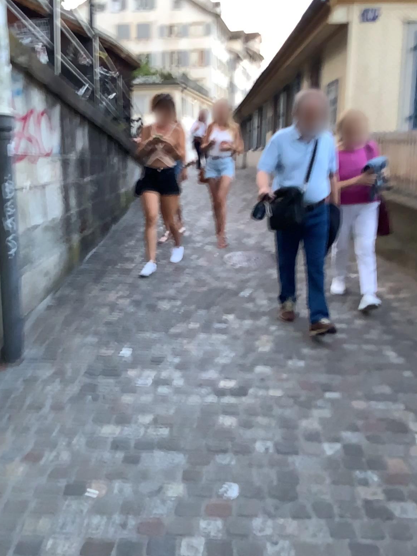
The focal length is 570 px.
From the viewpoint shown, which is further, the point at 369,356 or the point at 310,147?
the point at 310,147

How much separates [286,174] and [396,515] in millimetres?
2263

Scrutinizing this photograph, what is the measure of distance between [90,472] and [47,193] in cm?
255

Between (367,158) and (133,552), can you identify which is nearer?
(133,552)

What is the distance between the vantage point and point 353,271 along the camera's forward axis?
14.6 feet

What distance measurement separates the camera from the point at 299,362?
3.36m

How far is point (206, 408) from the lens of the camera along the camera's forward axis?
2.78 meters

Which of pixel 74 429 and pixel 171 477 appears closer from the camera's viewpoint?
pixel 171 477

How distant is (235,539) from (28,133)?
292 cm

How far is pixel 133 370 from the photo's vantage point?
3144mm

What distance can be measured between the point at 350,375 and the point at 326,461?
2.98 feet

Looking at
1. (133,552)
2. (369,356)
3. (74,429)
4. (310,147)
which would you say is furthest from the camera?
(310,147)

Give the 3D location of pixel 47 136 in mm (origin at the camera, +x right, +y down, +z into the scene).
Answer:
(-1202, -1055, 4206)

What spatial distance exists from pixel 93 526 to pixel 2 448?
0.64 m

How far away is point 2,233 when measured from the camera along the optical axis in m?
3.12

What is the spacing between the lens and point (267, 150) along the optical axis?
12.7 ft

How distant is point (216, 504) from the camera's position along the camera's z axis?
2.09 metres

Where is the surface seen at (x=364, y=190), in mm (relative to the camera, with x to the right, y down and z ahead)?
(1209, -679, 4406)

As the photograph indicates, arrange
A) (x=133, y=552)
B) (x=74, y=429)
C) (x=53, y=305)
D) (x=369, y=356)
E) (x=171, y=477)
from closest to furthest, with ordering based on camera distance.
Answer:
(x=133, y=552) → (x=171, y=477) → (x=74, y=429) → (x=369, y=356) → (x=53, y=305)

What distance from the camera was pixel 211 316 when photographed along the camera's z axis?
4.05 m

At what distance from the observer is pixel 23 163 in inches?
145

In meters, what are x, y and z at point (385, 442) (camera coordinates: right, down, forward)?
(0.79, 0.73, 2.57)

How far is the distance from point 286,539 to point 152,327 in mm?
2045
